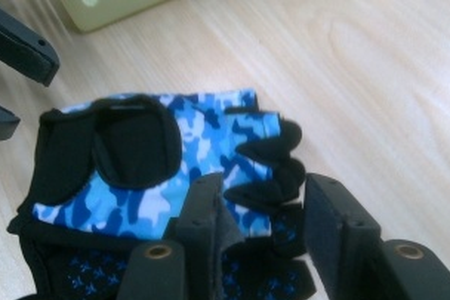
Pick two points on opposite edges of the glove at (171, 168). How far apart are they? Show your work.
True size ≈ 12.3 cm
Endpoints: (17, 233), (286, 121)
Size in the image = √((286 - 17)² + (233 - 121)²) = 291 px
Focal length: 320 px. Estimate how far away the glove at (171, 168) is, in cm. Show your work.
Distance from the camera = focal length × true size / size in the image = 320 × 12.3 / 291 = 13.5 cm
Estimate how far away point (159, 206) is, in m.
0.118
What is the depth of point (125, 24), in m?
0.201
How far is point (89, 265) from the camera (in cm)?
10.9
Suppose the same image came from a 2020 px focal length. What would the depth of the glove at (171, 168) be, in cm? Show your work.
Distance from the camera = focal length × true size / size in the image = 2020 × 12.3 / 291 = 85.4 cm
